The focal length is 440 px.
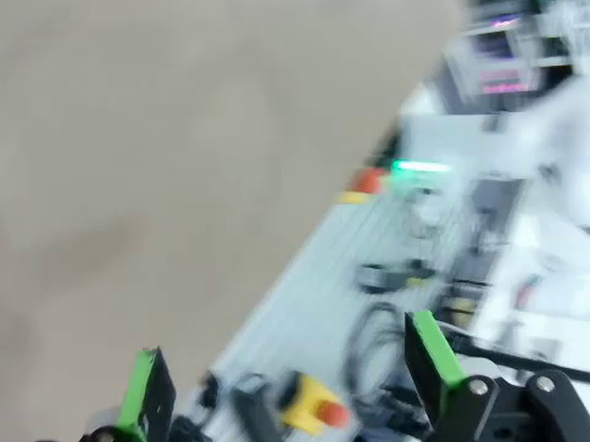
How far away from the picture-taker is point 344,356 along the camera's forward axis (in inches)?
29.91

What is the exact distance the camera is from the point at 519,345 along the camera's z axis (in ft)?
3.730

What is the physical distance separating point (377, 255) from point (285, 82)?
17.28 inches

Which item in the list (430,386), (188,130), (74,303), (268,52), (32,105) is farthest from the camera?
(268,52)

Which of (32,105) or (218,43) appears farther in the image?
(218,43)

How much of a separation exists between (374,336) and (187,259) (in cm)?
53.6

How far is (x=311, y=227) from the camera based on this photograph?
19.23 inches

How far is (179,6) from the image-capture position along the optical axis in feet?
1.119

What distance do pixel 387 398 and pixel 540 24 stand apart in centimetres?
213.9

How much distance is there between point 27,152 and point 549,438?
331mm

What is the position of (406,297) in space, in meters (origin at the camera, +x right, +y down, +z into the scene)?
(0.229, 0.157, 0.879)

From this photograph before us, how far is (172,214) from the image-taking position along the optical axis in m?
0.366

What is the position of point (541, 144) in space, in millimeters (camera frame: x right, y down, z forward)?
(378, -112, 597)

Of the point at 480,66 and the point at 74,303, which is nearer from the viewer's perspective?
the point at 74,303

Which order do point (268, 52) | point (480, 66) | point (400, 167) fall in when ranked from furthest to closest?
point (480, 66), point (400, 167), point (268, 52)

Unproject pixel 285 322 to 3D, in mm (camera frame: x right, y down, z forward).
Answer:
(-13, 152, 654)

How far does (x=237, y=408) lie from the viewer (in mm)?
580

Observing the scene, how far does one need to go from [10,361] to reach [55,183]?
14.2 cm

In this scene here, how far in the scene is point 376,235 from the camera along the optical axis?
786 millimetres

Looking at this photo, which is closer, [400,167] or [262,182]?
[262,182]

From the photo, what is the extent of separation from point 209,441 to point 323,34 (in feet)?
1.749

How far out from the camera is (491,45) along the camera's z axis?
7.610 ft

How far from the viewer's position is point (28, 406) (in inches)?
11.24
